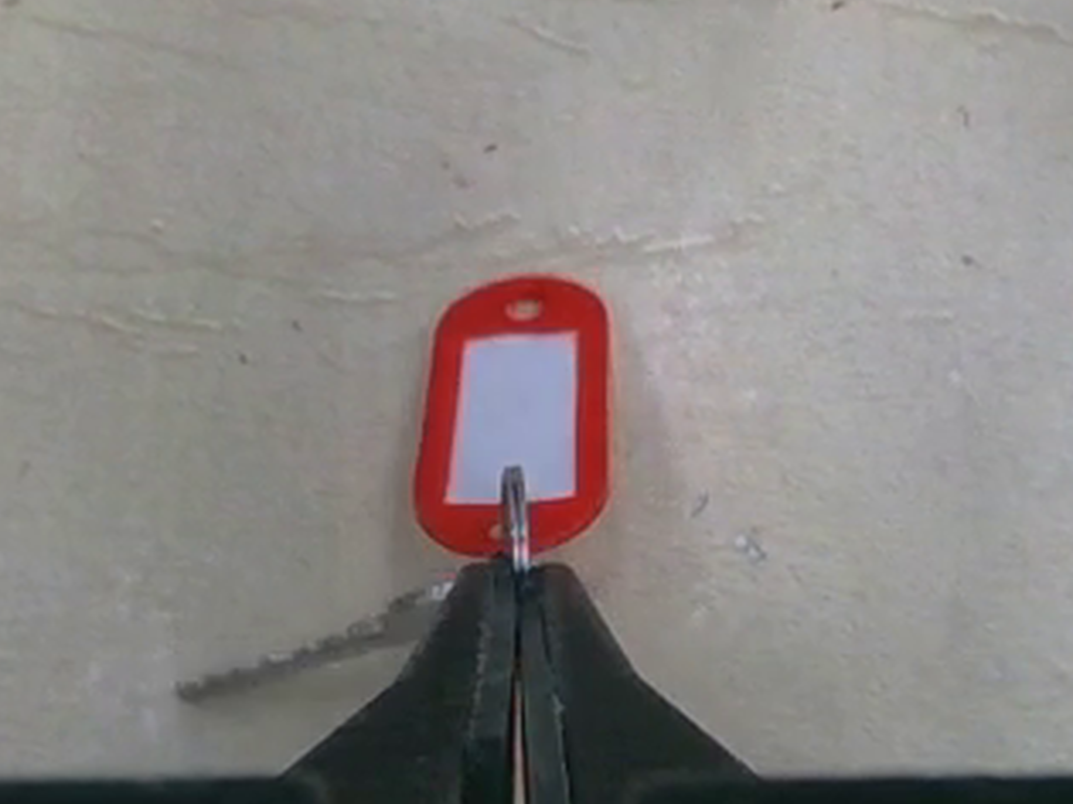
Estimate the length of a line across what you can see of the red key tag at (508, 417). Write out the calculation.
Actual size ~ 2.2 cm
Opposite edges: (427, 417), (608, 417)
Size in the image = 608 - 427 = 181 px
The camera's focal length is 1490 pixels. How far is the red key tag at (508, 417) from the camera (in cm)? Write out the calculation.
Distance from the camera = focal length * actual size / size in the image = 1490 * 2.2 / 181 = 18.1 cm
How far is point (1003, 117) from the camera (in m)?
0.198
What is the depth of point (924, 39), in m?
0.205
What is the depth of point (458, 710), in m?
0.099
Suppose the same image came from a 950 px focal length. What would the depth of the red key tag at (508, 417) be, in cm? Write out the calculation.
Distance from the camera = focal length * actual size / size in the image = 950 * 2.2 / 181 = 11.5 cm
